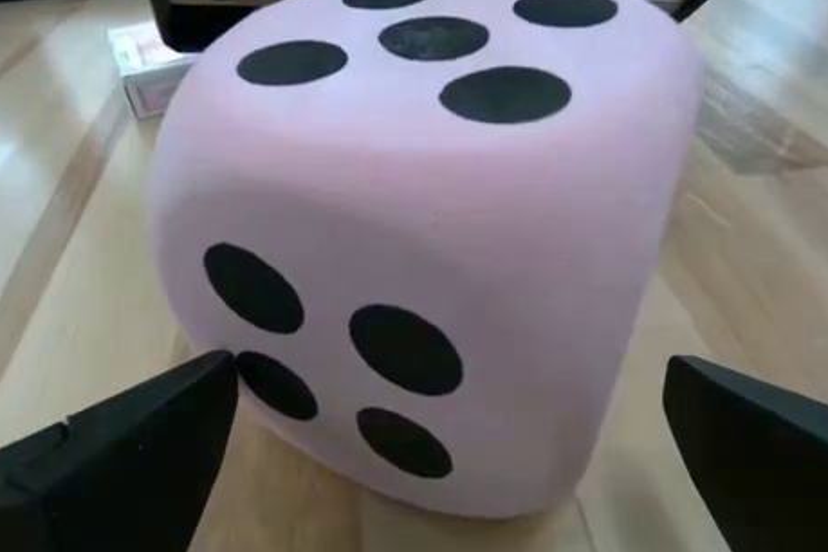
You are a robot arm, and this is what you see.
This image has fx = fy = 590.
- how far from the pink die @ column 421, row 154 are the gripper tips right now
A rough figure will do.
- 5cm
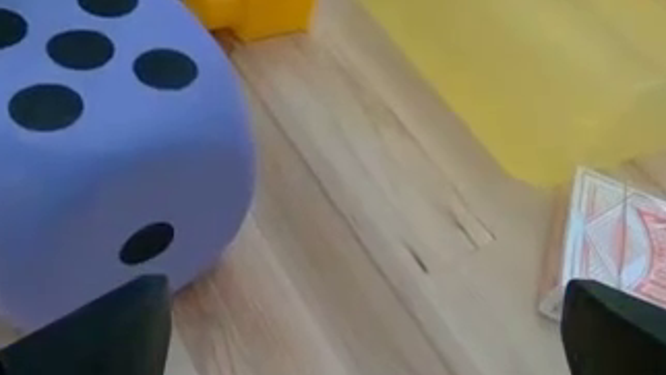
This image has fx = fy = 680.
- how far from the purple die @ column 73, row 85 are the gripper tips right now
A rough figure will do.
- 10cm
